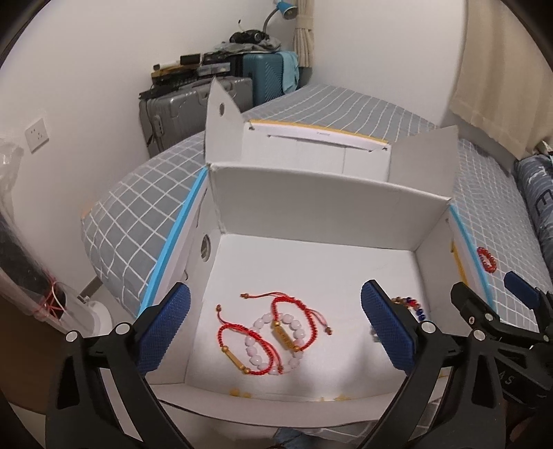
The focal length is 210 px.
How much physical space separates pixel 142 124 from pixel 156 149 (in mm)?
141

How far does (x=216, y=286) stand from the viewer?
0.260 m

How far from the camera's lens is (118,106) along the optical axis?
54.1cm

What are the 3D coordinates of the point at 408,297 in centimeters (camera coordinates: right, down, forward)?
(19.3, 10.2, 25.1)

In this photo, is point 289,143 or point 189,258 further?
point 289,143

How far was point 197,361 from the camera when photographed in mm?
195

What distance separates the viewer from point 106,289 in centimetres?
77.0

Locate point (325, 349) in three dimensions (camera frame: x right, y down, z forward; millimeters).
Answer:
(59, 143, 214)

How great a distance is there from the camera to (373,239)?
30.0 centimetres

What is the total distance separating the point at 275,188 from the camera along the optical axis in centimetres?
24.9

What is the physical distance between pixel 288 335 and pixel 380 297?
167mm

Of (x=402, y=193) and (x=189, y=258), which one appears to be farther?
(x=402, y=193)

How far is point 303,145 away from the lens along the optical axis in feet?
1.435

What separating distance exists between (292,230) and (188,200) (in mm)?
157

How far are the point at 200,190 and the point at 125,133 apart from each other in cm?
74.3

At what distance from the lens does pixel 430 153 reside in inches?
11.01

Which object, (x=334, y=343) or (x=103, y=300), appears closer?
(x=334, y=343)

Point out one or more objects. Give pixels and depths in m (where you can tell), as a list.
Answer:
- pale pink bead bracelet (276, 345)
- red bead bracelet (487, 259)
- open white cardboard box (311, 214): 0.275 m
